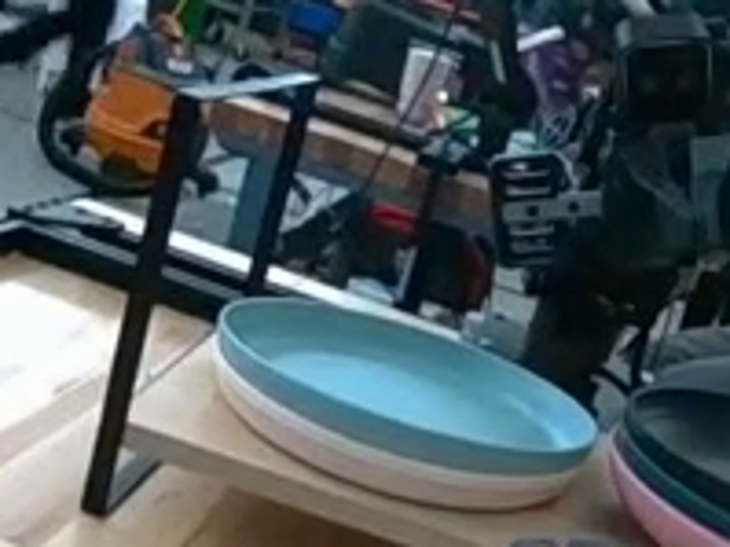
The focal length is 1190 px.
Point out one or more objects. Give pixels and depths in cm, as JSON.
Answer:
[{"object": "shelf", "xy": [203, 464], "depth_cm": 49.2}]

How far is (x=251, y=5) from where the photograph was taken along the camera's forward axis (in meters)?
4.546

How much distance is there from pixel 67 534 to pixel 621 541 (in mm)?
235

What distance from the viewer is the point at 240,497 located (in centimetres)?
56.2

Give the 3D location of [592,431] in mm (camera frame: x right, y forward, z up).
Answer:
(108, 554, -75)

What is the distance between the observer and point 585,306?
2.414 ft

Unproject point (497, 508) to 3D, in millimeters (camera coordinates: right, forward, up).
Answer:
(58, 506, -102)

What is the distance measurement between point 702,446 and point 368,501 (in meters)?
0.165

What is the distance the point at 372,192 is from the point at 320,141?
106mm

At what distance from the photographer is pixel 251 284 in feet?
2.533

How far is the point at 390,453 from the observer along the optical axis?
480 mm

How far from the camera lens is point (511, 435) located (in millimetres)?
587

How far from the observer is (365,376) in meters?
0.602

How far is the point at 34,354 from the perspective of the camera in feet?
2.166
